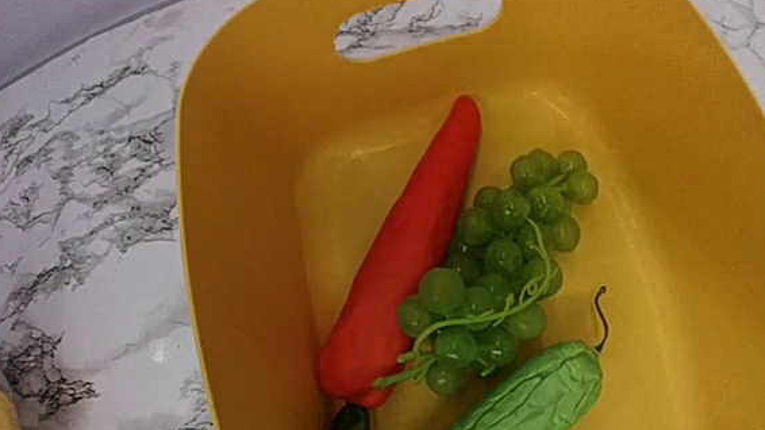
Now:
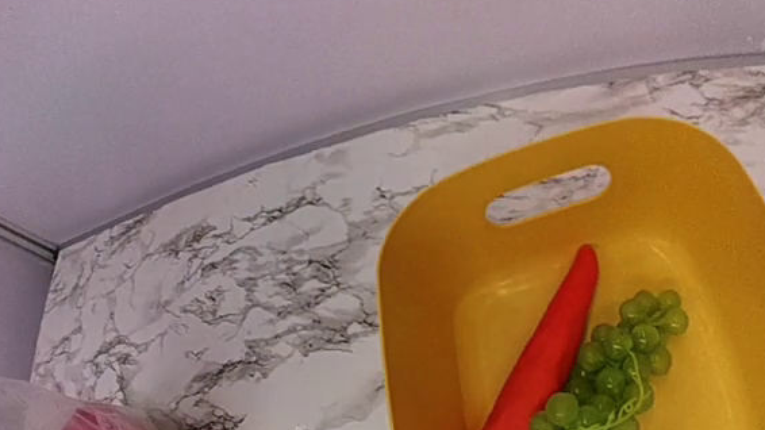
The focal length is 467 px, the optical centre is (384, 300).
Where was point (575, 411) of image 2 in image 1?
[459, 294]
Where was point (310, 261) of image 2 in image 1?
[130, 138]
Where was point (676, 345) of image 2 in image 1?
[583, 216]
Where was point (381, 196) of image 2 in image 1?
hidden
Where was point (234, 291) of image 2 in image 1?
[48, 185]
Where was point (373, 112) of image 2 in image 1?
out of view
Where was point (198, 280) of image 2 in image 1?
[12, 180]
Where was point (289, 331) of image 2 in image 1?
[106, 224]
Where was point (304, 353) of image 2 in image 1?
[122, 248]
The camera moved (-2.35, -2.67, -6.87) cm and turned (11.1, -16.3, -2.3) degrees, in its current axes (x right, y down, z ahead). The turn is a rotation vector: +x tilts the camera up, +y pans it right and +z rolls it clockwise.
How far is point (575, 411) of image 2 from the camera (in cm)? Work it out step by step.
Match in image 1: (459, 294)
Lens distortion: too large to triangulate
Depth ≈ 23.4 cm
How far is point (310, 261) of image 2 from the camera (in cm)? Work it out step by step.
Match in image 1: (130, 138)
Lens distortion: too large to triangulate
Depth ≈ 42.7 cm
